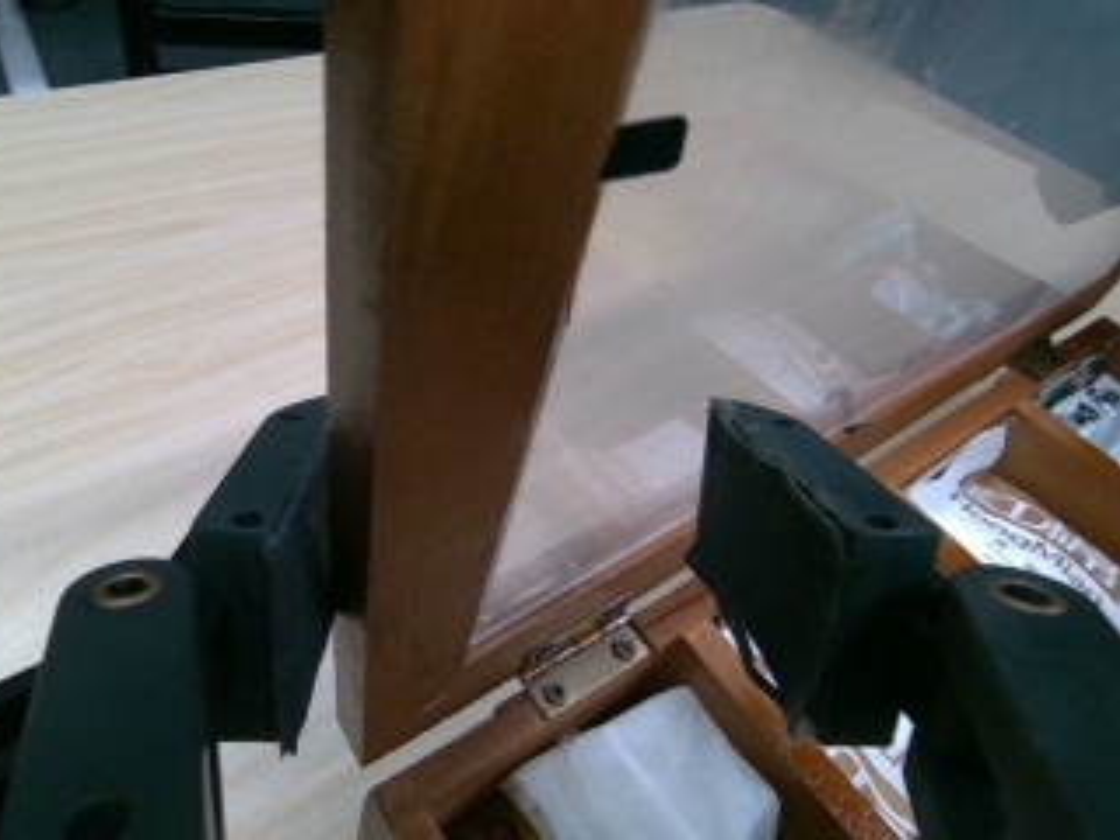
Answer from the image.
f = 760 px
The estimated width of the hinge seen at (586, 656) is 1.0 cm.
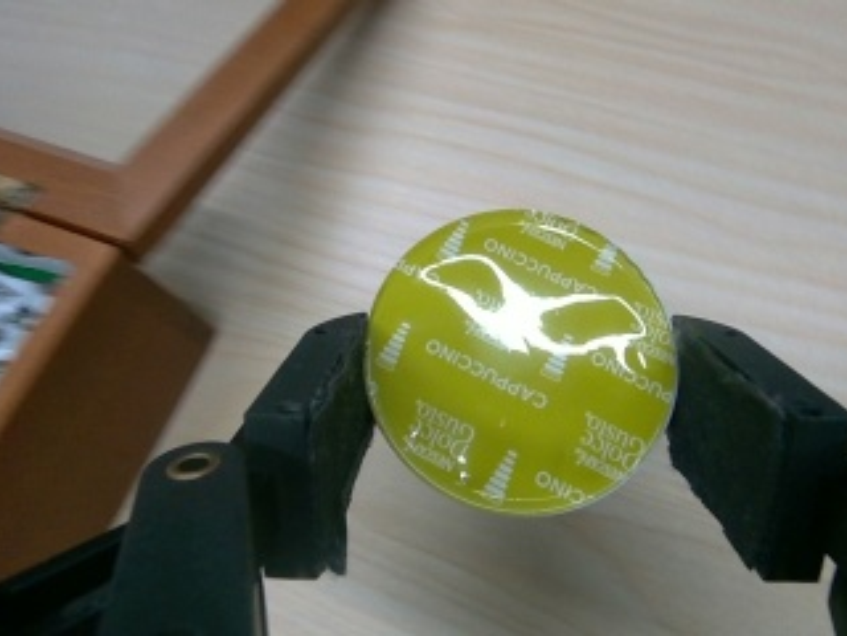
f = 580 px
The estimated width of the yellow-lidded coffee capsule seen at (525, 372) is 4.6 cm.
